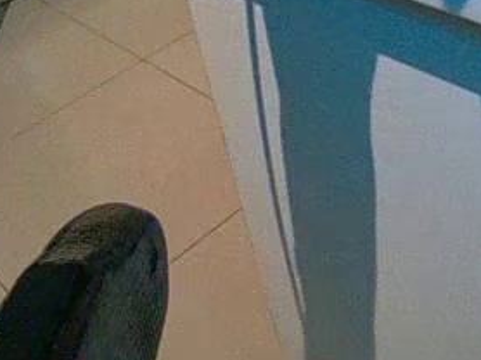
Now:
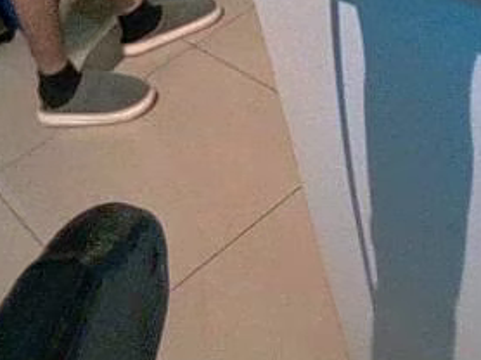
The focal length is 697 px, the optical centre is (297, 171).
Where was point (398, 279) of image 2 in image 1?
[326, 288]
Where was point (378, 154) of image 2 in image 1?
[303, 160]
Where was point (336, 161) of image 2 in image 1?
[265, 169]
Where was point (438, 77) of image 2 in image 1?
[356, 80]
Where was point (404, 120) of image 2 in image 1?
[326, 125]
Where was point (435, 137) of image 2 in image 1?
[355, 142]
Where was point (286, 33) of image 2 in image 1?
[215, 39]
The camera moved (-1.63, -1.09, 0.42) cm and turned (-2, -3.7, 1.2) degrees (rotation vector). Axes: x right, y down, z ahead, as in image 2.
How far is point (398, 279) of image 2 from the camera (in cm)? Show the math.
In image 1: (326, 288)
Lens distortion: small
Corrected for the turn = (326, 288) rotated by (2, 3.7, -1.2) degrees = (373, 263)
Disparity in x = 373 - 398 = -25 px
Pixels from centre = 373 - 297 = 76 px
Depth = (focal length × move right - pixels from centre × move ahead) / disparity = (697 × (-1.63) - 76 × 0.42) / (-25) = (-1136.11 - 31.92) / (-25) = -1168.03 / (-25) = 46.7 cm
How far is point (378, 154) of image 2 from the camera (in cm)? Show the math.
In image 1: (303, 160)
Lens distortion: small
Corrected for the turn = (303, 160) rotated by (2, 3.7, -1.2) degrees = (348, 135)
Disparity in x = 348 - 378 = -30 px
Pixels from centre = 348 - 297 = 51 px
Depth = (focal length × move right - pixels from centre × move ahead) / disparity = (697 × (-1.63) - 51 × 0.42) / (-30) = (-1136.11 - 21.42) / (-30) = -1157.53 / (-30) = 38.6 cm
